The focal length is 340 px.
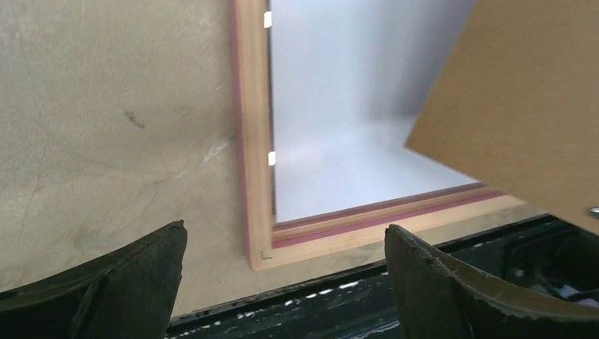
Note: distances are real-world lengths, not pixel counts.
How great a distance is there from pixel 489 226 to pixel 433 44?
0.206 metres

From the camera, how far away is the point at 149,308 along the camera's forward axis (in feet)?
0.359

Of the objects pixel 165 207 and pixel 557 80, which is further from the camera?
pixel 165 207

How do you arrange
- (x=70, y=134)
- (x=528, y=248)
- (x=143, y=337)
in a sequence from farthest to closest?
(x=528, y=248)
(x=70, y=134)
(x=143, y=337)

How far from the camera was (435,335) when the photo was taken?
9.3cm

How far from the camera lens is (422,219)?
28.7 cm

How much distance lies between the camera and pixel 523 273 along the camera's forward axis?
0.402m

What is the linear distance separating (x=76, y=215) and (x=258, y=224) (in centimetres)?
10.5

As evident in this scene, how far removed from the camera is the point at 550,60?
0.536 ft

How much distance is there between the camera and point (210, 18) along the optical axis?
0.189 meters

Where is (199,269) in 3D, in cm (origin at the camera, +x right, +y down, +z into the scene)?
(-6.9, 6.9, 23.5)

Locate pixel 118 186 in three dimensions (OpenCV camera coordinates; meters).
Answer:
(-0.105, 0.010, 0.198)

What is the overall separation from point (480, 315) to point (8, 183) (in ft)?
0.715

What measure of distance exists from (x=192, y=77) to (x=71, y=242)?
118 mm

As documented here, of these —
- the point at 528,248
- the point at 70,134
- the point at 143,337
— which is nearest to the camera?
the point at 143,337

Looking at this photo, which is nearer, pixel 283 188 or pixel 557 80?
pixel 557 80

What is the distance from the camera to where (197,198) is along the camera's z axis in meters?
0.219

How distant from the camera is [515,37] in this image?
167mm

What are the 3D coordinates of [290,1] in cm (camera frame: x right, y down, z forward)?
(-0.5, -10.0, 20.3)

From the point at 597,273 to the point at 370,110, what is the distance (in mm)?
324

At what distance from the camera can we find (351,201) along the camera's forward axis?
267 millimetres

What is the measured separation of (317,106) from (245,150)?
58 mm
